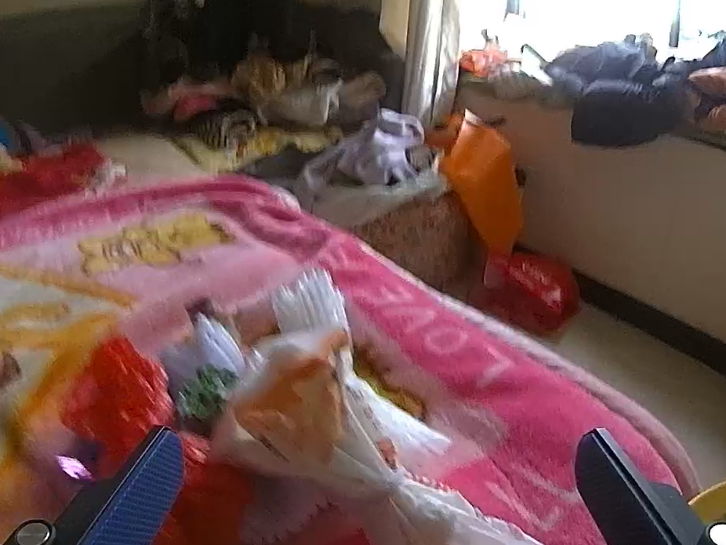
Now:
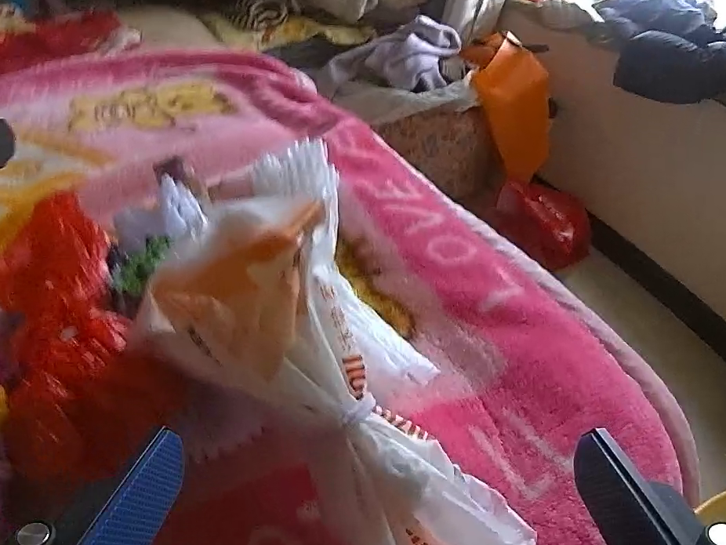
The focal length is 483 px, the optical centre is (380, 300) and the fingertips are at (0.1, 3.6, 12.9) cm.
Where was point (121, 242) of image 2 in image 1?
[172, 374]
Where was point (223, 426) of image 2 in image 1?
[288, 511]
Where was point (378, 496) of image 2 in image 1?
[419, 536]
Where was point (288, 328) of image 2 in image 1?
[334, 425]
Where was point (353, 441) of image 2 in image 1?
[395, 500]
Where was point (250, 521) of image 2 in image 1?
out of view
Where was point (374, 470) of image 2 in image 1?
[414, 518]
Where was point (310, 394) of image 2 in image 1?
[358, 470]
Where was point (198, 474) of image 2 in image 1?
out of view
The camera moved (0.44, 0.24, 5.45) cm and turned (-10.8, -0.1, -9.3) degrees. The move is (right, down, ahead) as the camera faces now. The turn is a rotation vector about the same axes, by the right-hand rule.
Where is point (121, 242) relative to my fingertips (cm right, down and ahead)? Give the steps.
Same point in image 1: (172, 374)
Lens distortion: too large to triangulate
Depth ≈ 21.6 cm
Right of the camera ≈ -13.0 cm
Down from the camera ≈ -2.9 cm
From the fingertips = (right, down, depth) - fingertips = (-13.0, -2.9, 21.6) - (0.1, 3.6, 12.9) = (-13.1, -6.5, 8.7) cm
If I closed now, would that point be between the fingertips? no
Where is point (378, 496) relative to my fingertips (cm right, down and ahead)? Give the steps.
Same point in image 1: (419, 536)
Lens distortion: too large to triangulate
Depth ≈ 14.4 cm
Right of the camera ≈ -0.1 cm
Down from the camera ≈ 6.2 cm
From the fingertips = (right, down, depth) - fingertips = (-0.1, 6.2, 14.4) - (0.1, 3.6, 12.9) = (-0.2, 2.6, 1.5) cm
If I closed now, would that point be between the fingertips? no
